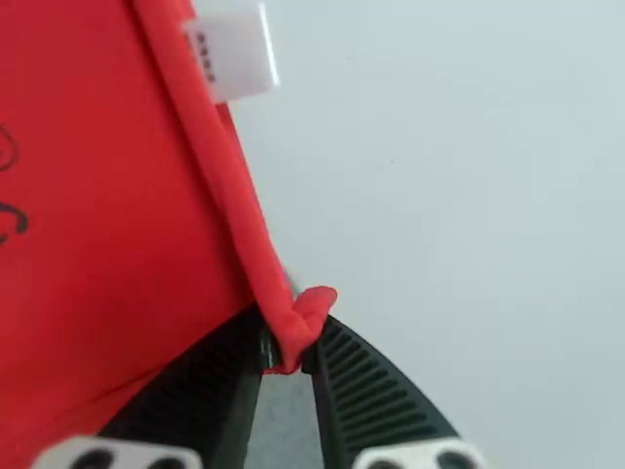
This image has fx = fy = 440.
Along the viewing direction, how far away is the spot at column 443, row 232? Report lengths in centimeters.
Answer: About 34.7 cm
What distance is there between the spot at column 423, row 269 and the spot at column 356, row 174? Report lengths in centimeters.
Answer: About 9.3 cm
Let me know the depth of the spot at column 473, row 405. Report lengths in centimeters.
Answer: About 36.5 cm
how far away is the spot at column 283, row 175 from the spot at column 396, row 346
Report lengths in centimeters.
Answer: About 17.0 cm
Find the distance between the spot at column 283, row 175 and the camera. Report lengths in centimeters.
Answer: About 36.3 cm
